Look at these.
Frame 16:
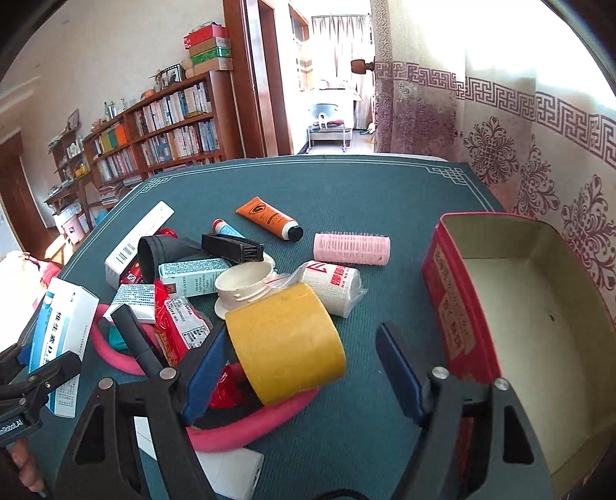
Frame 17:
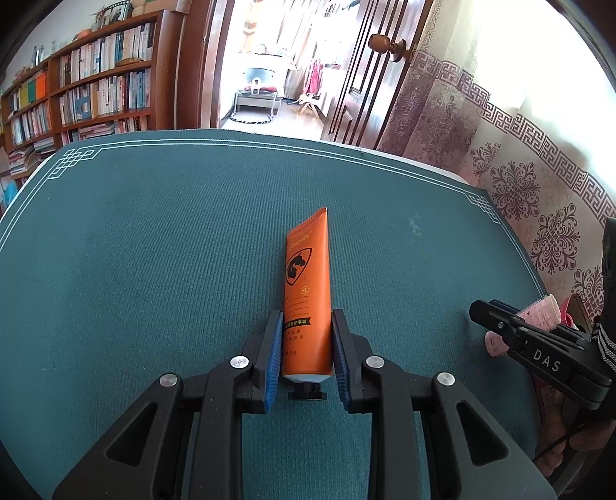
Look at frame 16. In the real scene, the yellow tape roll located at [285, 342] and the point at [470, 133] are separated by 50.1 cm, point to point.
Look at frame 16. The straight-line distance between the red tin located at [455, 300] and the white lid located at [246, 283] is 15.3 cm.
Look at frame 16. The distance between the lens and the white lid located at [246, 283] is 17.8 cm.
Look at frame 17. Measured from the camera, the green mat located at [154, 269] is 12.9 cm away.
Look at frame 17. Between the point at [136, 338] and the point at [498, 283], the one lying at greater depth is the point at [498, 283].
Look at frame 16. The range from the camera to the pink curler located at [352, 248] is 21.0 cm.
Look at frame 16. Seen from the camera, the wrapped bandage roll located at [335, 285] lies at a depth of 16.4 cm.
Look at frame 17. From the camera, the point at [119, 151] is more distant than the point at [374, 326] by 5.8 cm.
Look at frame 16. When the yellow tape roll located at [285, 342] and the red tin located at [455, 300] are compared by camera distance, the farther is the red tin.
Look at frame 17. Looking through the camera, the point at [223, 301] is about 12.9 cm away.
